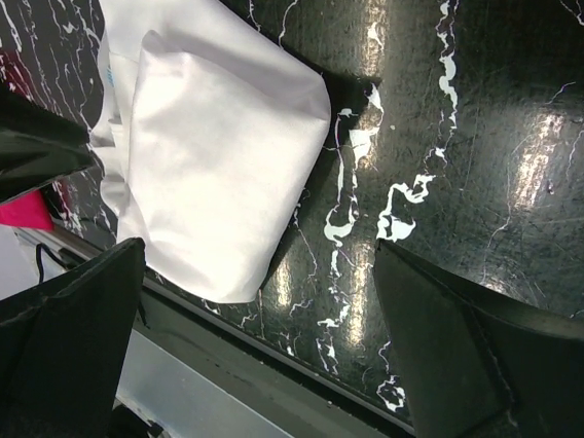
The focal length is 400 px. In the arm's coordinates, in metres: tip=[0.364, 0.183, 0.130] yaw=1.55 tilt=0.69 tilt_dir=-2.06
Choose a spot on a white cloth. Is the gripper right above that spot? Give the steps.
White cloth: pixel (210, 132)
Going straight down, the gripper lands at: (382, 136)
Error right in the picture ≈ -0.094 m
Error up in the picture ≈ -0.007 m
Picture right, in the arm's axes = (cos(yaw), sin(yaw)) = (cos(1.55), sin(1.55)) = (0.021, 1.000)
Picture up, in the arm's axes = (-sin(yaw), cos(yaw)) = (-1.000, 0.021)
Move = error right · picture right + error up · picture up = -0.094 · (0.021, 1.000) + (-0.007) · (-1.000, 0.021) = (0.005, -0.094) m
Target = tip + move = (0.364, 0.183) + (0.005, -0.094) = (0.369, 0.089) m
Distance to move = √(0.005² + (-0.094)²) = 0.094 m
Lined up (within 0.02 m)? 0.094 ≥ 0.02, so no
